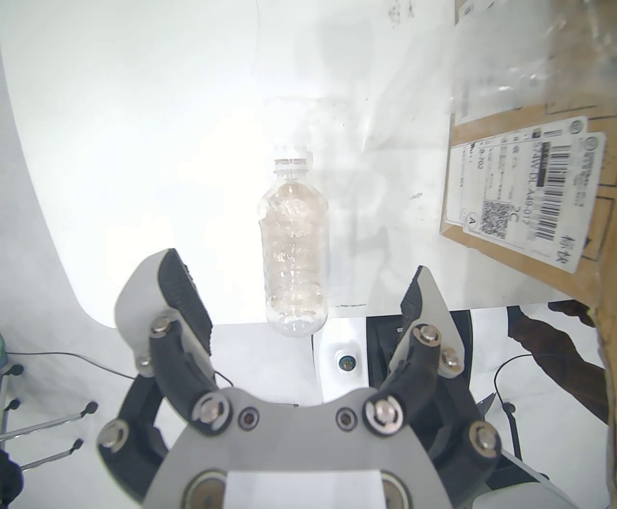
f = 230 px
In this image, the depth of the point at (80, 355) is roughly 105.4 centimetres.
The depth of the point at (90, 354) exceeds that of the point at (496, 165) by 88.4 centimetres.
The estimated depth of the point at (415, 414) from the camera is 6.3 centimetres.
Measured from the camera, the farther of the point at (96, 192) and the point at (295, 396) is the point at (295, 396).
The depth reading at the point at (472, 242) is 20.4 centimetres.
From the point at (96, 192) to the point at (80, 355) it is 129.8 centimetres.
